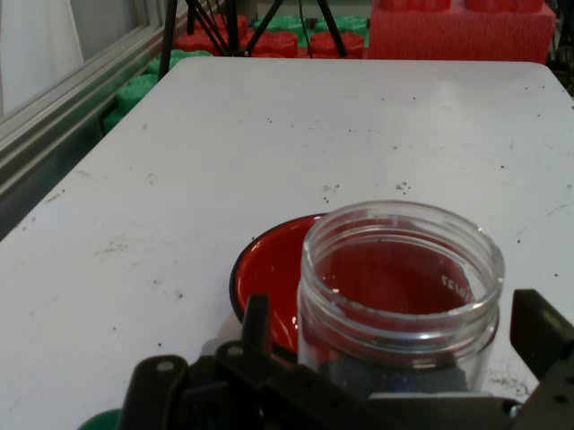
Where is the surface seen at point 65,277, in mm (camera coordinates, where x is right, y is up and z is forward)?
(-182, -51, 449)

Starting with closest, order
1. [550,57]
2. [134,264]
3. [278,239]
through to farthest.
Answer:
1. [278,239]
2. [134,264]
3. [550,57]

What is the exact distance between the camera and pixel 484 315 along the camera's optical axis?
160 millimetres

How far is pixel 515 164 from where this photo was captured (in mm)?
596

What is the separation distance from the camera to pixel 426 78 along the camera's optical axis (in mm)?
828

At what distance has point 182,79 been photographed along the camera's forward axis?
85.6 centimetres

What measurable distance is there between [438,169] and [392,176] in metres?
0.053

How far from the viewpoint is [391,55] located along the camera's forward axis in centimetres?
96.2

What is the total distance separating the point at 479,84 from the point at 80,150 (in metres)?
0.636

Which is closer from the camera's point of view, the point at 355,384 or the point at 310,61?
the point at 355,384

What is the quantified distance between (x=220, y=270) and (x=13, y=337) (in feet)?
0.519

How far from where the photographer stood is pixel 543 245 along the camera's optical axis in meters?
0.473

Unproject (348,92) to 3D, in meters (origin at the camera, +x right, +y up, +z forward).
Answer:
(0.090, 0.180, 0.790)

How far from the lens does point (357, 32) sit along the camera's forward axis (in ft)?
4.123

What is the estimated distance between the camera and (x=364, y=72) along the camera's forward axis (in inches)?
33.95

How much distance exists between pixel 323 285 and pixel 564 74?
2.288m

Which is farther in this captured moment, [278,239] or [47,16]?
[47,16]

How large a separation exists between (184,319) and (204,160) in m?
0.258

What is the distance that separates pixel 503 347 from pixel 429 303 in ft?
0.644

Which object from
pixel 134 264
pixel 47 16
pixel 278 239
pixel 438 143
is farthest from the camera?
pixel 47 16

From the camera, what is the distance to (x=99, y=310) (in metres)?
0.416

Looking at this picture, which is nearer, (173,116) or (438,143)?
(438,143)

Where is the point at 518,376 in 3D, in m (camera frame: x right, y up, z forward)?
(0.150, -0.105, 0.355)
